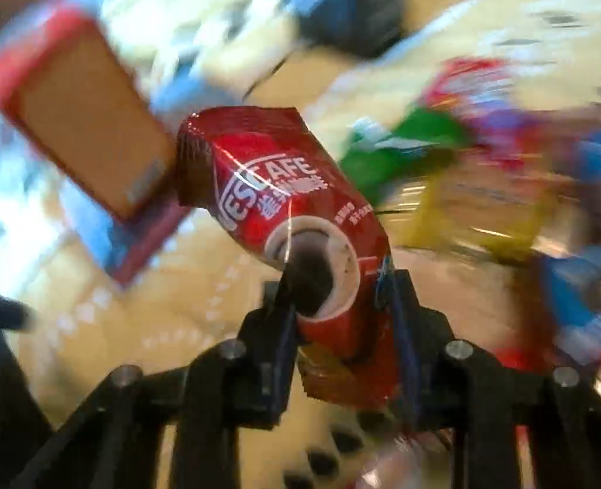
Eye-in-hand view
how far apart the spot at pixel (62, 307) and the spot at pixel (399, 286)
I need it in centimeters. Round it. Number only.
25
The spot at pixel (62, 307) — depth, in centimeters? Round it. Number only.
23
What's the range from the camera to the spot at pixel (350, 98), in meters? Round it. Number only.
0.23
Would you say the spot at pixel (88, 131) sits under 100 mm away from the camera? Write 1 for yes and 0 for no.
0
